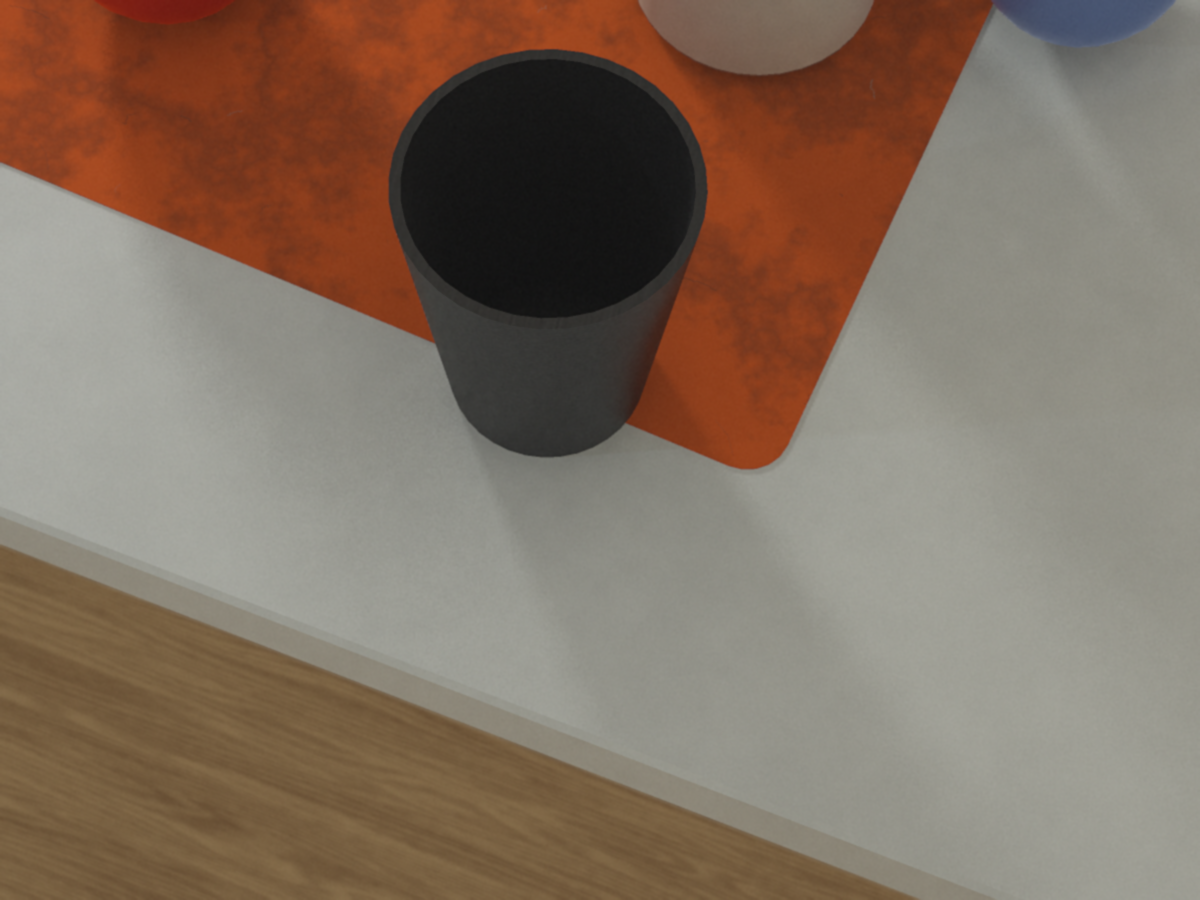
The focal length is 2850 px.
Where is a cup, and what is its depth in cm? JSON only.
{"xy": [547, 236], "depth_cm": 79.4}
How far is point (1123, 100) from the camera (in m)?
0.848
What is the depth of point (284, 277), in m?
0.818
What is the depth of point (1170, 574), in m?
0.786
